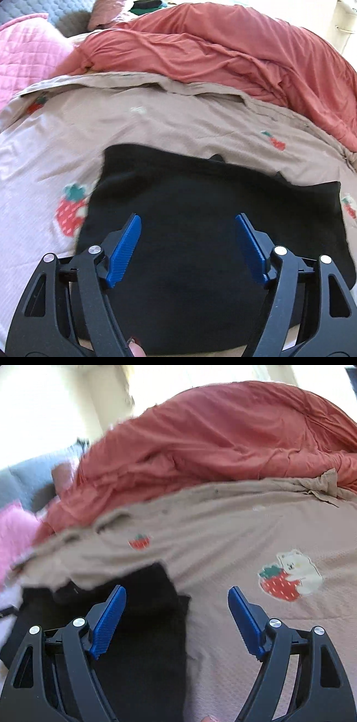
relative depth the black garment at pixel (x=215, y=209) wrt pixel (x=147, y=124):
-10.0cm.
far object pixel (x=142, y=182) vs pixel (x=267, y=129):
Pixel (x=267, y=129).
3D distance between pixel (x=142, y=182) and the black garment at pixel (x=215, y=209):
8.9cm.
